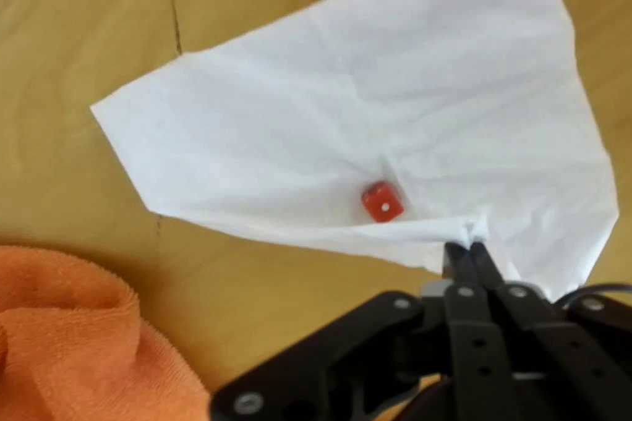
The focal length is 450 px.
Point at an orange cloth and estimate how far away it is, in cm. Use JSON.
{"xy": [90, 382], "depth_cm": 19.4}
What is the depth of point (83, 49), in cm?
19.5
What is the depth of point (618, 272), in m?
0.27
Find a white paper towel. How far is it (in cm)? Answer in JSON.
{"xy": [417, 93], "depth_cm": 21.1}
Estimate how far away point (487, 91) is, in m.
0.21
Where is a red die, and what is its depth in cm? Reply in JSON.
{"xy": [381, 203], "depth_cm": 22.1}
